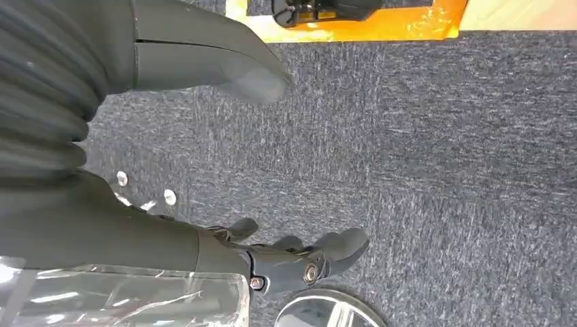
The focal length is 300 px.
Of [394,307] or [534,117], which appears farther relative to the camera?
[394,307]

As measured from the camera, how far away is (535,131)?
0.50 metres

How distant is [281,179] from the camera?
2.332 feet

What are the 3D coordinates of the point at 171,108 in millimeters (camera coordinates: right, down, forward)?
(-316, -154, 792)

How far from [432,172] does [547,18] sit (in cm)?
29.6

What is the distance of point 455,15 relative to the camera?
0.51 m

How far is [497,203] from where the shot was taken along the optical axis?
0.54 metres

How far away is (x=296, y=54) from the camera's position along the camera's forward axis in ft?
2.12

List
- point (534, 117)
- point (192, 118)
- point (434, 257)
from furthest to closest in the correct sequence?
point (192, 118), point (434, 257), point (534, 117)

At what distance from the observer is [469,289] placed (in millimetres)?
592

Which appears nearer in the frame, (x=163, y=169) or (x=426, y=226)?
(x=426, y=226)

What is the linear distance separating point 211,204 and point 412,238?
20.01 inches

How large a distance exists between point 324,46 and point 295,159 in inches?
9.99

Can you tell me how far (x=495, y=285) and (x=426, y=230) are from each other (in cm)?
16.2

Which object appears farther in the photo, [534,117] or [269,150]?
[269,150]

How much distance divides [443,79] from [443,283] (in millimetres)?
411

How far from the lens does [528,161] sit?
1.687 feet

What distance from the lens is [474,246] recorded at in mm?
573

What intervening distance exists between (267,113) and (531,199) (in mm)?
548

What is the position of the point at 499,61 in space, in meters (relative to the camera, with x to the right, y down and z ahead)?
(0.364, -0.180, 0.505)

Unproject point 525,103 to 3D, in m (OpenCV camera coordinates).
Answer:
(0.407, -0.107, 0.501)

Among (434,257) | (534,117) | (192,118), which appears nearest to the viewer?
(534,117)

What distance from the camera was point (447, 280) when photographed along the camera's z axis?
60.5 cm
